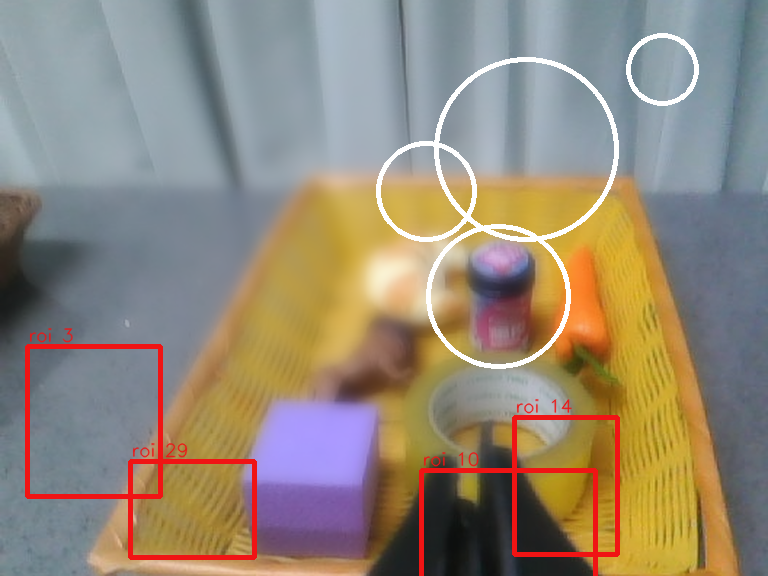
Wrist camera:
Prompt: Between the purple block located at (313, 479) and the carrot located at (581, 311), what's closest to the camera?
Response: purple block

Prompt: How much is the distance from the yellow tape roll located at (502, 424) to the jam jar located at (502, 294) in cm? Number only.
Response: 8.7

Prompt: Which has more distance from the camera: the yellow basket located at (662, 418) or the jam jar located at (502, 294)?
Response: jam jar

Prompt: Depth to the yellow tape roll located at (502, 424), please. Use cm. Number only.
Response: 47.0

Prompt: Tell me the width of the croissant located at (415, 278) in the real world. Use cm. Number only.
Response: 6.7

